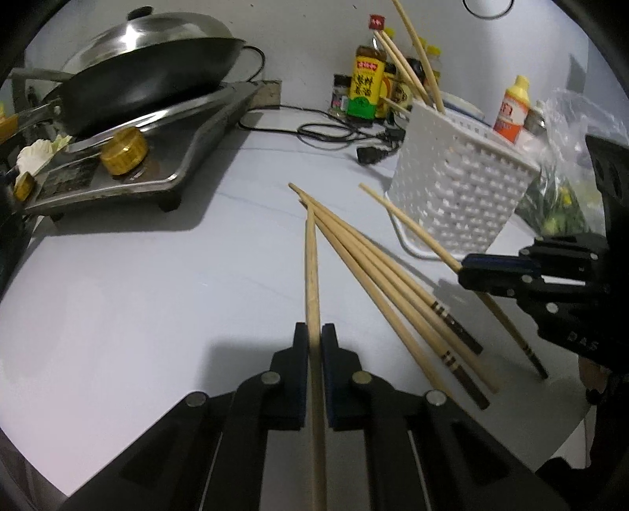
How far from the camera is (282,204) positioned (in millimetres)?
227

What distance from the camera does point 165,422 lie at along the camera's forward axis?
0.170 ft

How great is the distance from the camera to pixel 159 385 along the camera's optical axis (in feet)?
0.365

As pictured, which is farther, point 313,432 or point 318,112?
point 318,112

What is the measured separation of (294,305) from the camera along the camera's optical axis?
157mm

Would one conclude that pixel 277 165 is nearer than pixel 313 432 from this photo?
No

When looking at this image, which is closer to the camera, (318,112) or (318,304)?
(318,304)

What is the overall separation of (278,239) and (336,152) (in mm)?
206

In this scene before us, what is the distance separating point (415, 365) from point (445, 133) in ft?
0.510

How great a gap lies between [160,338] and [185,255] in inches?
2.88

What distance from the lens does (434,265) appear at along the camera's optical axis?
7.61 inches

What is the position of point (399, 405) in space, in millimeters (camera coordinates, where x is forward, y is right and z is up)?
(64, 28, -43)

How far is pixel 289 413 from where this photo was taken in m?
0.067

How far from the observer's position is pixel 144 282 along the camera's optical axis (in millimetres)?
156

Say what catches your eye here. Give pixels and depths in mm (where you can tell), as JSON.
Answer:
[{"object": "black cable", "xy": [330, 130]}, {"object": "stove", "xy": [157, 157], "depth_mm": 144}, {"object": "lidded wok", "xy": [149, 67]}]

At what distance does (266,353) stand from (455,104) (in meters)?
0.463

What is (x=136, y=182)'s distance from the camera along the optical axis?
0.136 metres

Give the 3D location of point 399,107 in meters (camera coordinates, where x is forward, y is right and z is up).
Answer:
(0.375, 0.173, 0.317)
